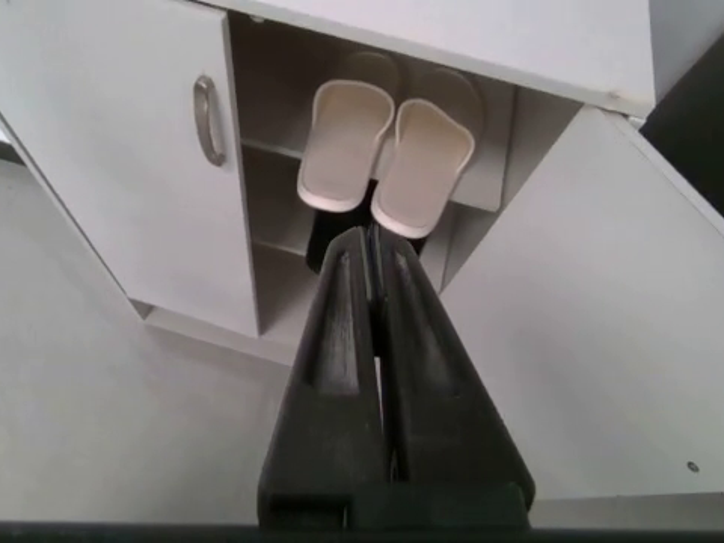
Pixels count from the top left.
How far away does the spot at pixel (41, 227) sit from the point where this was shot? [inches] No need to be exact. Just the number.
45

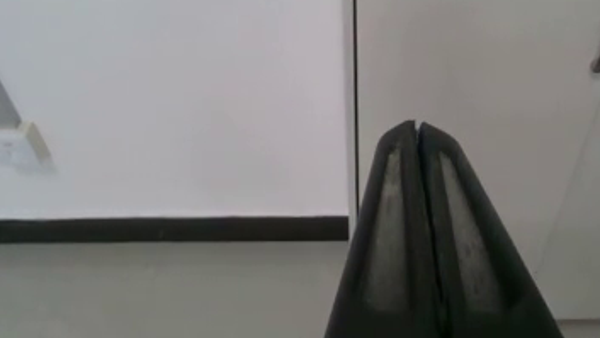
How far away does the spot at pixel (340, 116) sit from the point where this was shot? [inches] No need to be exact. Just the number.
37

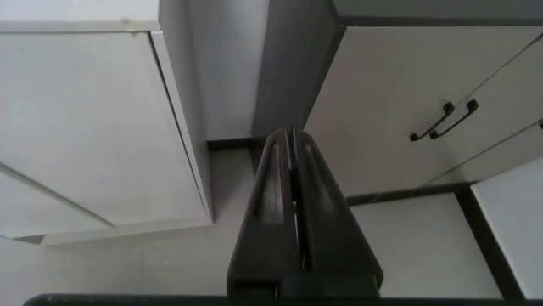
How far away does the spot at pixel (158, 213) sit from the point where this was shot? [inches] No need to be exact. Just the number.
33

